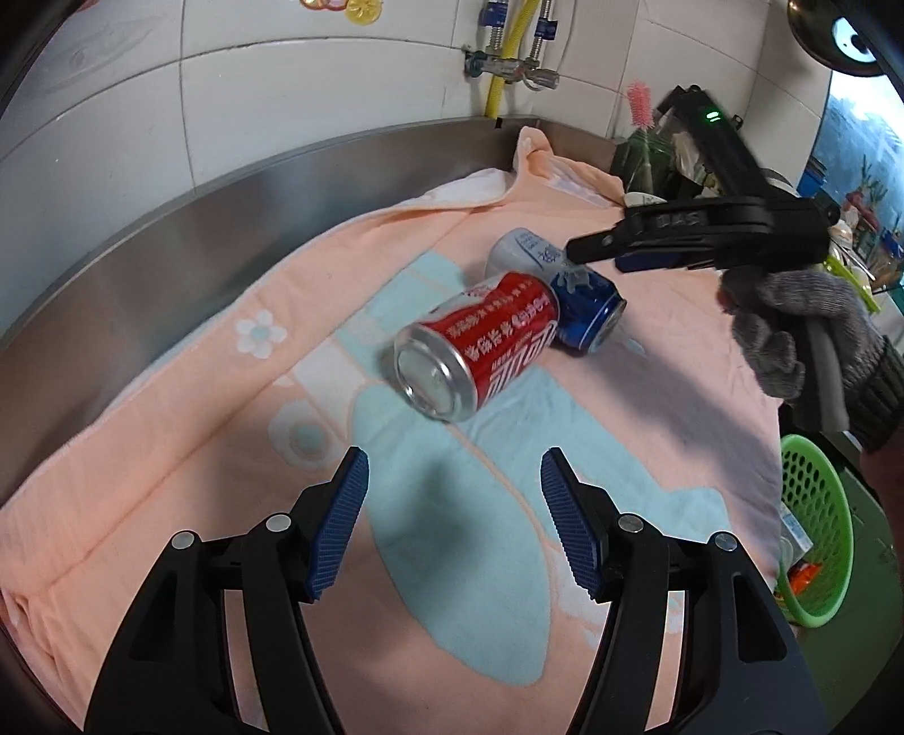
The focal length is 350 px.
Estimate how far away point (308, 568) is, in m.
0.065
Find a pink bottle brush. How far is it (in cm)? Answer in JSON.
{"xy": [642, 105], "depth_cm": 44.9}
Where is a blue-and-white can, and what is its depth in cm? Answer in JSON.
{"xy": [588, 306], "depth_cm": 23.6}
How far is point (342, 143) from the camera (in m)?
0.263
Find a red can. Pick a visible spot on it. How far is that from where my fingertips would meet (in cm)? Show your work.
Where the fingertips would meet: pixel (454, 458), depth: about 13.1 cm
Red can: pixel (481, 345), depth: about 18.4 cm
Ahead = object depth - fingertip depth = 18.4 - 13.1 = 5.3 cm
Right of the fingertips: about 1.4 cm
Down from the fingertips: about -4.6 cm
Straight-line distance = sqrt(ahead^2 + right^2 + down^2) = sqrt(5.3^2 + 1.4^2 + (-4.6)^2) = 7.2 cm
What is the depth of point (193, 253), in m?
0.194
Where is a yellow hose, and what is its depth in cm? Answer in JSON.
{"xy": [494, 96], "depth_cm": 41.8}
